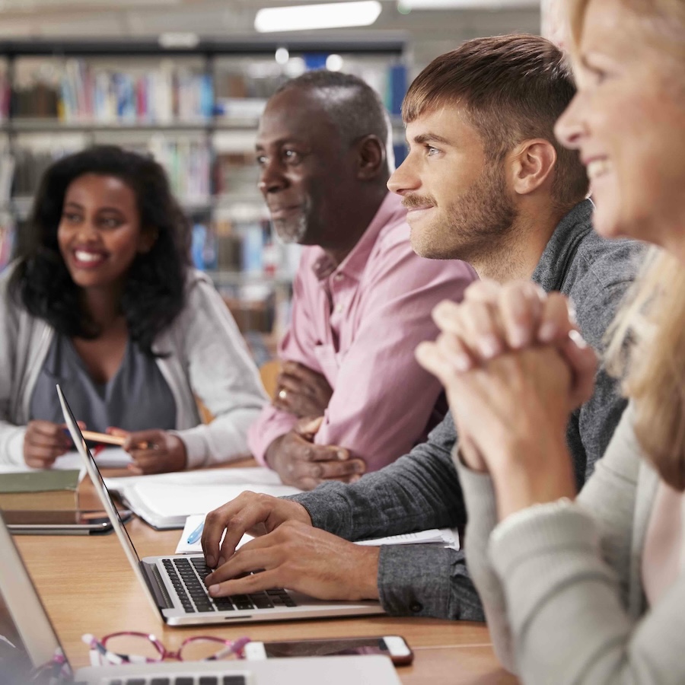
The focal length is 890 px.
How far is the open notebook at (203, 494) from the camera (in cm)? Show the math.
Edges: (124, 504), (297, 489)
Actual size across the view: about 30.6 cm
Apparent size = sqrt((297 - 124)^2 + (504 - 489)^2) = 174 px
Distance = focal length * actual size / apparent size = 890 * 30.6 / 174 = 156.5 cm
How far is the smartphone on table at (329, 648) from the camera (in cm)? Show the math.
Edges: (244, 650), (411, 650)
Actual size across the view: about 16.4 cm
Apparent size = 411 - 244 = 167 px
Distance = focal length * actual size / apparent size = 890 * 16.4 / 167 = 87.4 cm
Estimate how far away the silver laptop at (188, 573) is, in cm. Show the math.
Edges: (56, 391), (382, 612)
Actual size across the view: about 43.6 cm
Apparent size = sqrt((382 - 56)^2 + (612 - 391)^2) = 394 px
Distance = focal length * actual size / apparent size = 890 * 43.6 / 394 = 98.5 cm
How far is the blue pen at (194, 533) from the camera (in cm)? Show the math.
Edges: (204, 523), (187, 543)
Actual size across the view: about 3.7 cm
Apparent size = sqrt((204 - 187)^2 + (543 - 523)^2) = 26 px
Distance = focal length * actual size / apparent size = 890 * 3.7 / 26 = 126.7 cm
